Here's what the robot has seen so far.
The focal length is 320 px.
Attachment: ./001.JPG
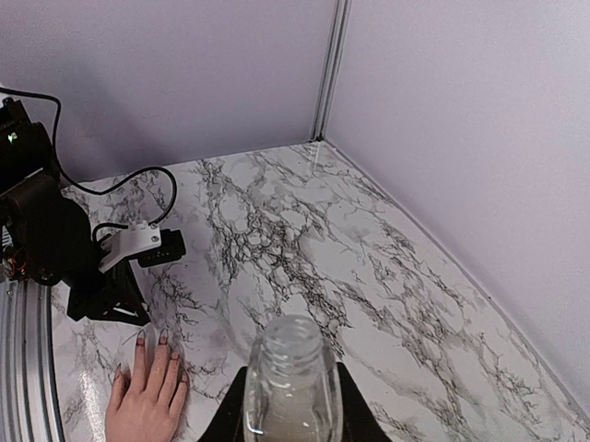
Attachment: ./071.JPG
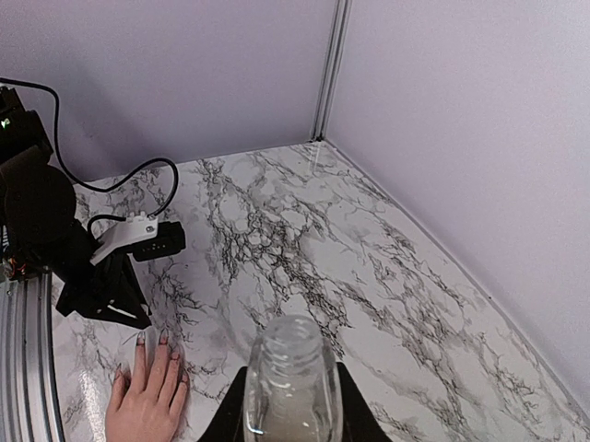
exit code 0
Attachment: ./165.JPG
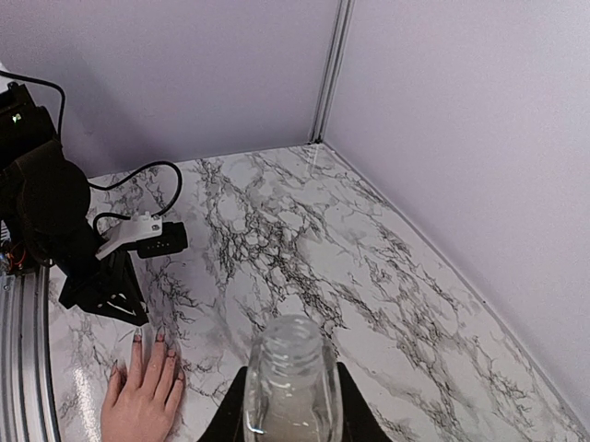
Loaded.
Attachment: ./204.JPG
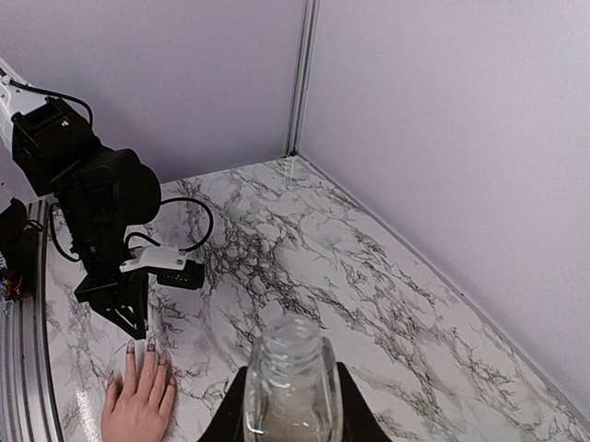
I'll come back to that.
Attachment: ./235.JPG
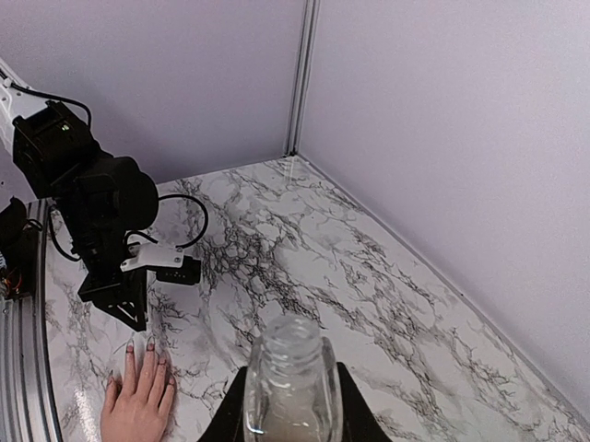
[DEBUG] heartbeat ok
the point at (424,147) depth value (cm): 59.3
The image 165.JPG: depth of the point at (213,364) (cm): 37.6
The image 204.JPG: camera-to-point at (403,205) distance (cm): 67.7
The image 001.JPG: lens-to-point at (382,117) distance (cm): 70.7
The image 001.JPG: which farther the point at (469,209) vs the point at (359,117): point at (359,117)
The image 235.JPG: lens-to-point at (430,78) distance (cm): 53.4
